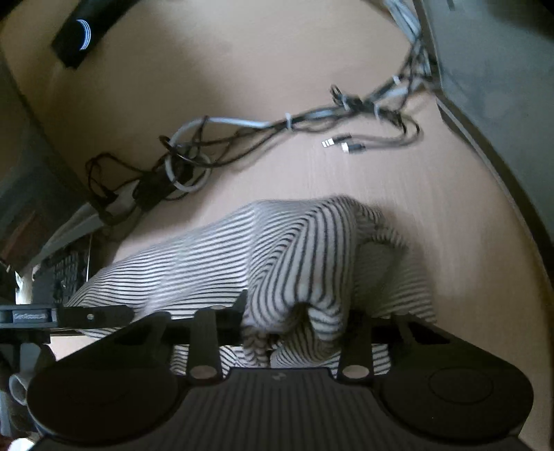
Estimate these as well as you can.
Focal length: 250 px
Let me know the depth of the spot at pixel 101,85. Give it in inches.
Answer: around 12.0 inches
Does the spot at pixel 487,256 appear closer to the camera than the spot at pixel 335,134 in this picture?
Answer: yes
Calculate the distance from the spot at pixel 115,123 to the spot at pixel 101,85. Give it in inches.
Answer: around 3.2 inches
